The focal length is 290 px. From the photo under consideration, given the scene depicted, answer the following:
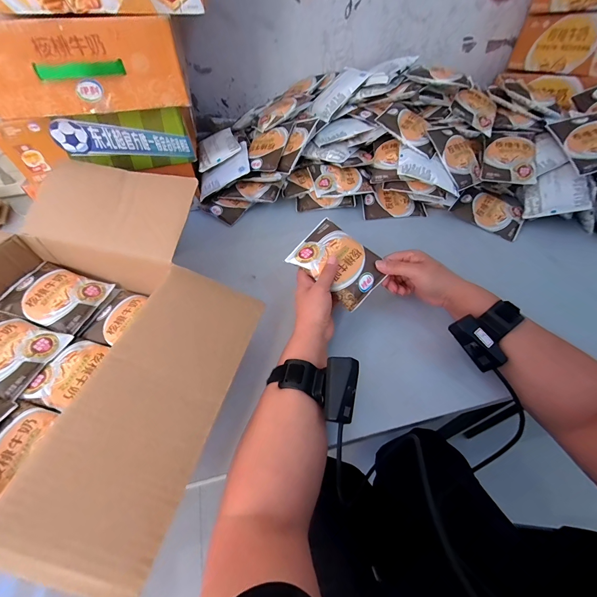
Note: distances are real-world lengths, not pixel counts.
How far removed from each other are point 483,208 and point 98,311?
2.358ft

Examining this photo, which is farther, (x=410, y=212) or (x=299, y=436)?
(x=410, y=212)

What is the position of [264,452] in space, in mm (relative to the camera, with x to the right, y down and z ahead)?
(-34, 152, 287)

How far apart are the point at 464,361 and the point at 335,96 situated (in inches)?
22.21

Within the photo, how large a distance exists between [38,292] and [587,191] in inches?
36.22

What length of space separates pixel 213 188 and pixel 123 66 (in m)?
0.23

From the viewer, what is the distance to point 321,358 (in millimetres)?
364

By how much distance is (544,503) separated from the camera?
33.14 inches

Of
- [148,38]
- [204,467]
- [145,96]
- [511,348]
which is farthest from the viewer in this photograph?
[145,96]

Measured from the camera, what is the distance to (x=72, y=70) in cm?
40.3

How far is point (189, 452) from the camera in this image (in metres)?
0.28

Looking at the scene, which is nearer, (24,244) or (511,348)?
(511,348)

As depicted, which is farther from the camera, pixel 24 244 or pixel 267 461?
pixel 24 244

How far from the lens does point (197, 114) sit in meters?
0.74

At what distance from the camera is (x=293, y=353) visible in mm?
357

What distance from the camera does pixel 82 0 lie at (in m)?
0.37

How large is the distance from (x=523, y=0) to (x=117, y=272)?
3.686 ft

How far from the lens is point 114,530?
23.7 centimetres

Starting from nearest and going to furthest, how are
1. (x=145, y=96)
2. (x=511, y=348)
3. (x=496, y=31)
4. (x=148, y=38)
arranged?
(x=511, y=348)
(x=148, y=38)
(x=145, y=96)
(x=496, y=31)

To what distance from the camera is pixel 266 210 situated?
633mm

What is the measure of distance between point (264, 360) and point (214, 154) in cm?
44.7

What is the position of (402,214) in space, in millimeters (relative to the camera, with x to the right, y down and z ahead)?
(216, -174, 603)

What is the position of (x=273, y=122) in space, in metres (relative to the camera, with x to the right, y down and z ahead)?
(-0.050, -0.359, 0.592)
